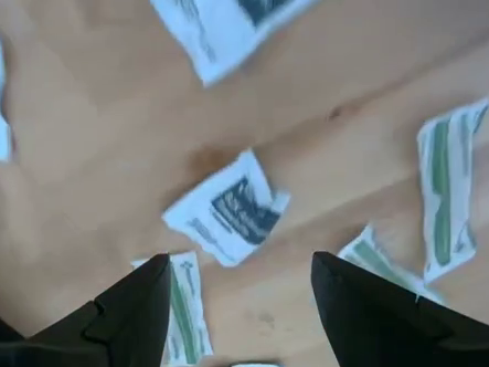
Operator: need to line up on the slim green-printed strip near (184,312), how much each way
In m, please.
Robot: Left by 0.023 meters, down by 0.073 meters
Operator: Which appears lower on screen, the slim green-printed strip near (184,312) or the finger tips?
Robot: The slim green-printed strip near (184,312)
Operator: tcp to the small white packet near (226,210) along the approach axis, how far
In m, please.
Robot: 0.049 meters
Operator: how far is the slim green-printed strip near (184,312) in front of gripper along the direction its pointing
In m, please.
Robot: 0.074 meters
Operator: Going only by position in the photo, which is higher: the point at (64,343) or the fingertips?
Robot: The fingertips
